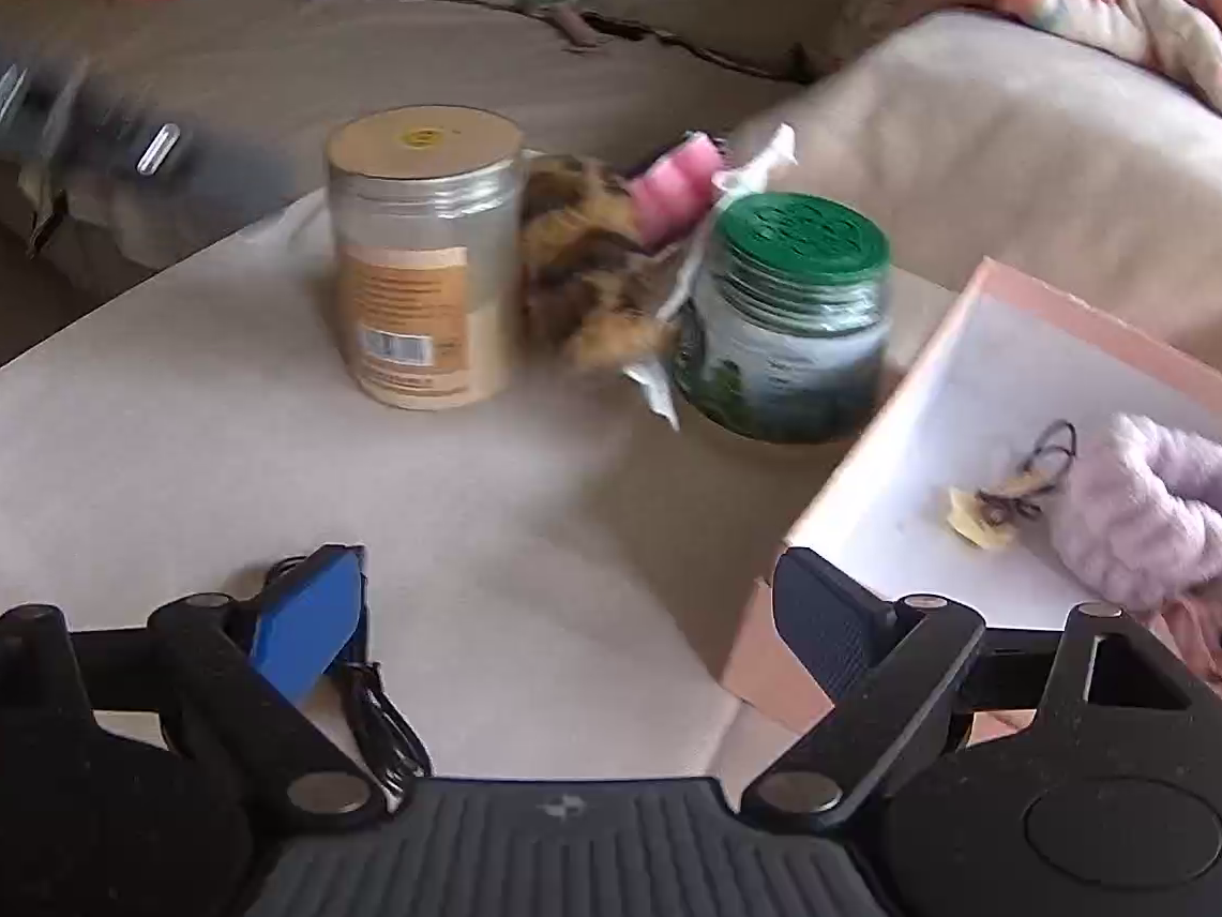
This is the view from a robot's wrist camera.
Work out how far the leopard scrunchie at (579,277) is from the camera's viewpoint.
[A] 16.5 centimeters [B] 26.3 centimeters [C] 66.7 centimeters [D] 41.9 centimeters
B
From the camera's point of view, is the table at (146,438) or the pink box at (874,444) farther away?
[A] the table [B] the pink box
A
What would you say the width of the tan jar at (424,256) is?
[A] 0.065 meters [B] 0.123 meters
A
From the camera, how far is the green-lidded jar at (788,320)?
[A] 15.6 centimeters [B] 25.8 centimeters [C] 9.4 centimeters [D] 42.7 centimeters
B
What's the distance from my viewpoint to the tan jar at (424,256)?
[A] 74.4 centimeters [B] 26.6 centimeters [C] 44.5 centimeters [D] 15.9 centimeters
B
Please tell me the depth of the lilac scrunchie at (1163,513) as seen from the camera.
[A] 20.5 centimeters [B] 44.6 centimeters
A
